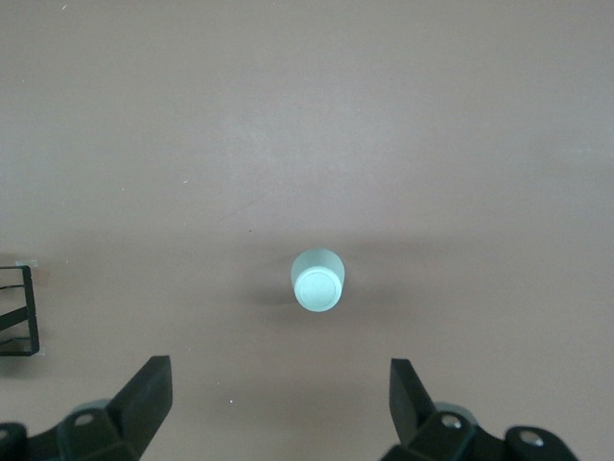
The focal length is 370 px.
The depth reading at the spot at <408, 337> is 53.5 cm.
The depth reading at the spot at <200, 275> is 52.8 cm.
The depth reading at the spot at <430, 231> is 51.6 cm.
